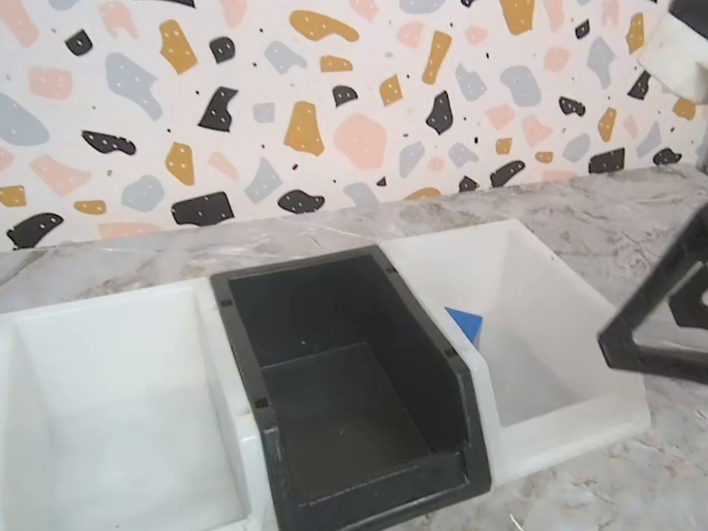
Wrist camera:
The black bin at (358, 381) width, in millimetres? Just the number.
118
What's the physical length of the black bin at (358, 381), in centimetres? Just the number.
18.3
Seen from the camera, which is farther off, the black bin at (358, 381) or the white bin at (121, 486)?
black bin
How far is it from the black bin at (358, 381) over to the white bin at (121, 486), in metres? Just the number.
0.164
